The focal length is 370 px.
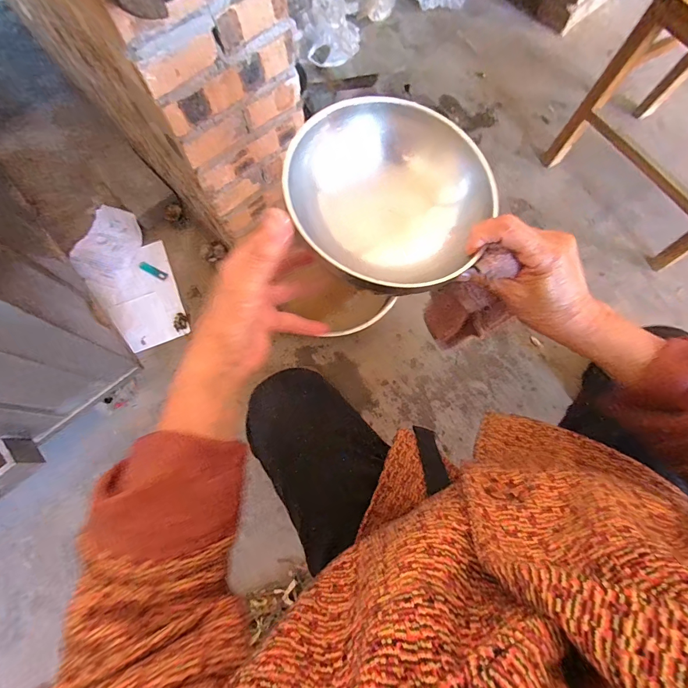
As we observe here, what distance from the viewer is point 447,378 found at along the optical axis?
0.843 metres

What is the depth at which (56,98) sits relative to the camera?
1071 millimetres

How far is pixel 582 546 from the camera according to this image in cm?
20.5

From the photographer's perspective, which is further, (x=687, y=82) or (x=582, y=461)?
(x=687, y=82)

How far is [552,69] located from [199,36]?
1.082m

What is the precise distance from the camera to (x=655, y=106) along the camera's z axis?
98.7cm

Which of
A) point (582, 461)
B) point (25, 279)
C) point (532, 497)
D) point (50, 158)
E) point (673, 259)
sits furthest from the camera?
point (50, 158)

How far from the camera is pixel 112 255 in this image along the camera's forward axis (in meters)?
0.929

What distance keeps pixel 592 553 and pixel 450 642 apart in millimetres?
90

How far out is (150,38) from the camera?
445 mm

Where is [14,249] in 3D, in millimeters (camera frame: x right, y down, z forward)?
(-558, -159, 630)

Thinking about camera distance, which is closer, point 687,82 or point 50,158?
point 687,82

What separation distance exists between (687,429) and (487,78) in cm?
118.2

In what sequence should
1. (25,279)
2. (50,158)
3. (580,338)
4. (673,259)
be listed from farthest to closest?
(50,158) > (673,259) > (25,279) > (580,338)

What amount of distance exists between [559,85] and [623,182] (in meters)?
0.361

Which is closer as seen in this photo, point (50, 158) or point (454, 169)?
point (454, 169)

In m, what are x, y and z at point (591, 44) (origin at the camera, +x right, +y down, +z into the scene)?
(0.793, -0.959, 1.191)

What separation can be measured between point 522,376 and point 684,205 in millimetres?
484

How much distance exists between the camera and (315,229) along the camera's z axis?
0.995 ft

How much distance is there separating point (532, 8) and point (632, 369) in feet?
4.759

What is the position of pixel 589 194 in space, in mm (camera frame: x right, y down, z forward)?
(659, -402, 997)

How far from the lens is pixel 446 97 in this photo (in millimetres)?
1056

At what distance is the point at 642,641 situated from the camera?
137 millimetres
